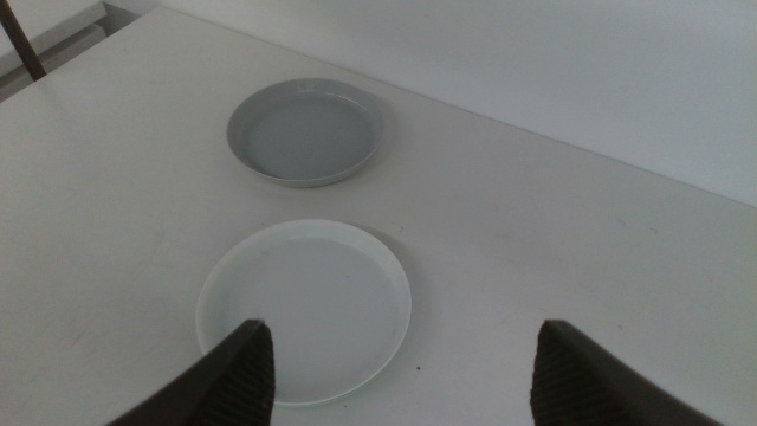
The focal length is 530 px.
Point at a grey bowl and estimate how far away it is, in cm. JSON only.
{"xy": [303, 131], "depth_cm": 66.3}
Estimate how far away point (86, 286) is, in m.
0.522
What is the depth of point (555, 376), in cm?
10.6
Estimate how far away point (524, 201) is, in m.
0.586
